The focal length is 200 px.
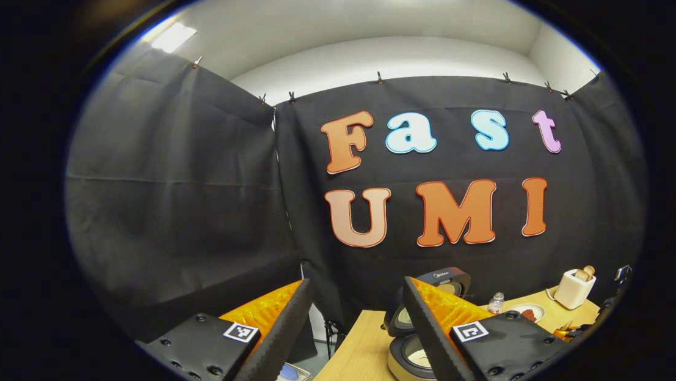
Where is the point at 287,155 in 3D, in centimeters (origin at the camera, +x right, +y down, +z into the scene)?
(-29.6, -23.3, 109.0)

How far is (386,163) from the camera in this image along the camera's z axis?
86.7 centimetres

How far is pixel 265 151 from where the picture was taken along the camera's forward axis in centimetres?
100.6

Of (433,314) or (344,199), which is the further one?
(344,199)

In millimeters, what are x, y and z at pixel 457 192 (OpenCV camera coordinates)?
(509, 4, 722)

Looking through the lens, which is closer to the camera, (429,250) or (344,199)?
(429,250)

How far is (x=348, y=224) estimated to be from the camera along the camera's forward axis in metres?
0.93

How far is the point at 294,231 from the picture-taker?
1051mm

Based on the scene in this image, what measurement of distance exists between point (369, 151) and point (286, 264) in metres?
0.76

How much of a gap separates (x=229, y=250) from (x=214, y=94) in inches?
30.13

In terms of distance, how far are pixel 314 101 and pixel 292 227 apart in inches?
33.21

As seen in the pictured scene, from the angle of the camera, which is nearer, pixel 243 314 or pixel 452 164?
pixel 243 314

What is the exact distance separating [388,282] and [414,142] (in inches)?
30.69

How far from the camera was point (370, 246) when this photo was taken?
0.88 metres

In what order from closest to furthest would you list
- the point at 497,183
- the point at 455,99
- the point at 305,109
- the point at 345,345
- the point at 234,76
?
1. the point at 345,345
2. the point at 497,183
3. the point at 455,99
4. the point at 305,109
5. the point at 234,76

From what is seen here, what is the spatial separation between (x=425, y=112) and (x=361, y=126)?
1.103 feet

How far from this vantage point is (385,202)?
2.783 feet

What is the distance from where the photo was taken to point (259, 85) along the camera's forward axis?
126.5cm

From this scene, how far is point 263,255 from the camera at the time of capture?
79.4 cm

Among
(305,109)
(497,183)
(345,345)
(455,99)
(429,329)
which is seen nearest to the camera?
(429,329)

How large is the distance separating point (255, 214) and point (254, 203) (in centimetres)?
5.5

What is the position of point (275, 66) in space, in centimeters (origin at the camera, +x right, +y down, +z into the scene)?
(-55.3, -119.1, 128.1)

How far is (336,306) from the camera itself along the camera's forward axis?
1.02 meters
